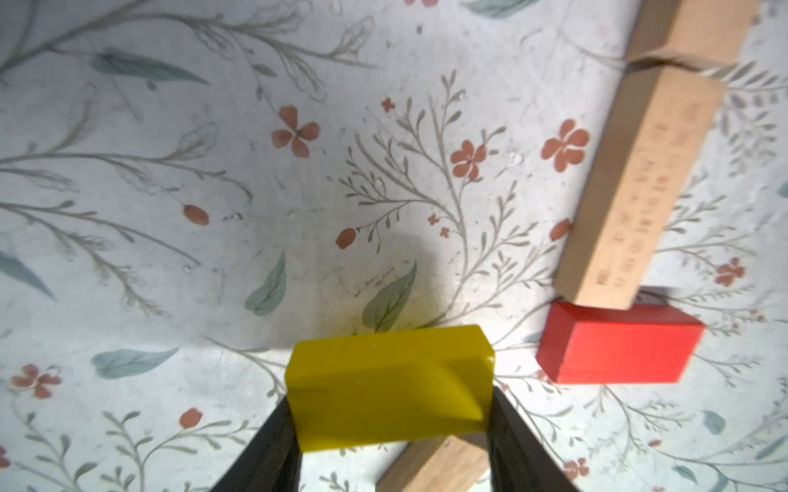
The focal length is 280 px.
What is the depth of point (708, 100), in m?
0.084
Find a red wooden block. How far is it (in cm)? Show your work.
Pixel: (600, 345)
Edge pixels: (541, 342), (694, 346)
Size in pixels = √((694 − 541)² + (346 − 342)²) = 153 px
True size ≈ 6.2 cm
Depth = focal length × true size ÷ size in pixels = 280 × 6.2 ÷ 153 = 11.3 cm
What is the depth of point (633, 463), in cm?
15.9
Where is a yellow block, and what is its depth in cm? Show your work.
Pixel: (400, 385)
Edge pixels: (288, 398), (493, 376)
Size in pixels = √((493 − 288)² + (398 − 376)²) = 206 px
True size ≈ 6.0 cm
Depth = focal length × true size ÷ size in pixels = 280 × 6.0 ÷ 206 = 8.2 cm
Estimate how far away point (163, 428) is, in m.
0.115
